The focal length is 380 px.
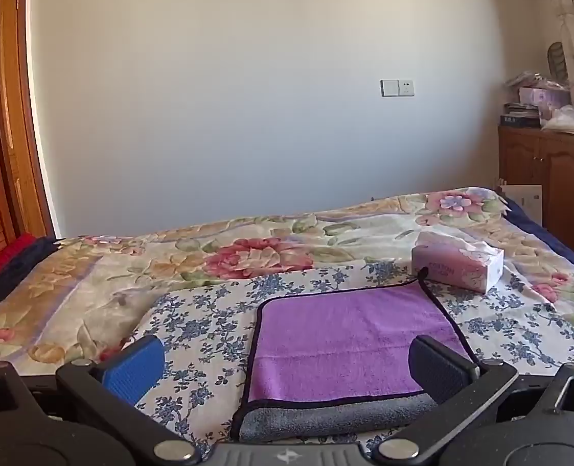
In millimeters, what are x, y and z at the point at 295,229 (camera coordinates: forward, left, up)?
(1110, -25, 10)

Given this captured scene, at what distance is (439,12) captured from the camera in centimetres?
168.2

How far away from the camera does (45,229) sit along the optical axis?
1830 millimetres

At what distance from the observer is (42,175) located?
181.9 cm

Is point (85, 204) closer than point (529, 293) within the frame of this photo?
No

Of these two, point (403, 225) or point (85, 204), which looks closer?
point (403, 225)

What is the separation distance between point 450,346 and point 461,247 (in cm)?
22.0

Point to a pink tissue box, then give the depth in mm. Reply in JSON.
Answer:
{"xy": [457, 262], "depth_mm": 621}

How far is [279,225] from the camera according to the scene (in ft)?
3.744

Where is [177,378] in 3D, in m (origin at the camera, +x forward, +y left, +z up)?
(0.467, 0.147, -0.194)

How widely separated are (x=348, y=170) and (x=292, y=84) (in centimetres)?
52.4

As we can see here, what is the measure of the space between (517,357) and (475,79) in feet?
6.089

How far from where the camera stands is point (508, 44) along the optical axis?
5.631ft

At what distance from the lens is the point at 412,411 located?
34.3 centimetres

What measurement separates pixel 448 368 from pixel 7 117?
2144 mm

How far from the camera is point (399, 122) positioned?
1.866 meters

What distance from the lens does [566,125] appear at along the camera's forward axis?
1278mm

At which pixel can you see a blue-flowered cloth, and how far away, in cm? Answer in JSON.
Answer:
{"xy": [204, 321], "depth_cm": 62.6}

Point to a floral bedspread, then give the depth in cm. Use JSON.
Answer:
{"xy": [30, 305], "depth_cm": 68.6}

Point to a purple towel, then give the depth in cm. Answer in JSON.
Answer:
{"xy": [347, 341], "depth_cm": 51.2}

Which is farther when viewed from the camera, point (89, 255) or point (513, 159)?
point (513, 159)
